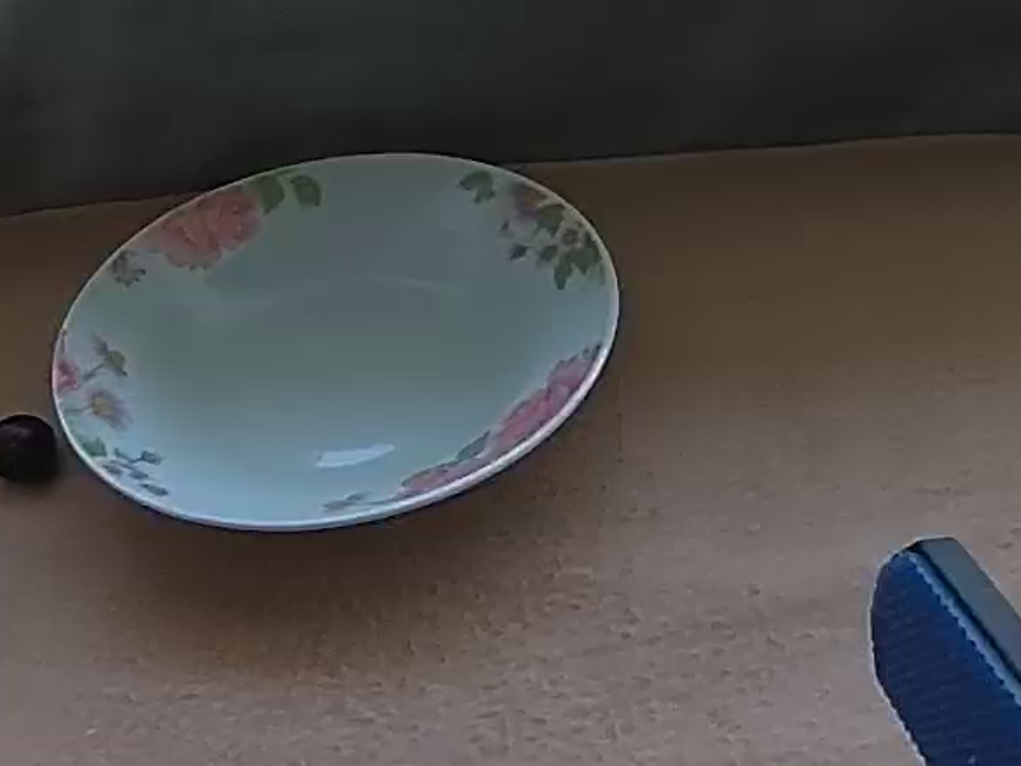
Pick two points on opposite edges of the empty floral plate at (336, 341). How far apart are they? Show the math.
True span ≈ 17.9 cm
Edge pixels: (51, 396), (619, 290)
Span in the image = √((619 − 51)² + (396 − 290)²) = 578 px
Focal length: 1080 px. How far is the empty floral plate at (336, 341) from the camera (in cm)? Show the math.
Distance = focal length × true span / span in the image = 1080 × 17.9 / 578 = 33.4 cm
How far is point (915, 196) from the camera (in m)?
0.381
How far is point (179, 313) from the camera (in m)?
0.368
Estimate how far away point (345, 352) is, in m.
0.355
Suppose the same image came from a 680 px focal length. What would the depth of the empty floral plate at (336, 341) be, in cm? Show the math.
Distance = focal length × true span / span in the image = 680 × 17.9 / 578 = 21.1 cm
